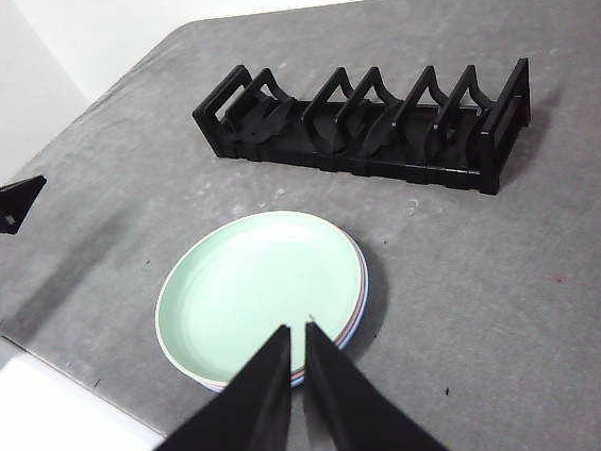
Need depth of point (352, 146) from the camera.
558 mm.
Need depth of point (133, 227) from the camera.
662 mm.
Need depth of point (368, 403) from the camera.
83 mm.
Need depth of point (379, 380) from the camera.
394 mm.
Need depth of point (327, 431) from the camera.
87 mm.
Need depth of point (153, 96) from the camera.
935 mm.
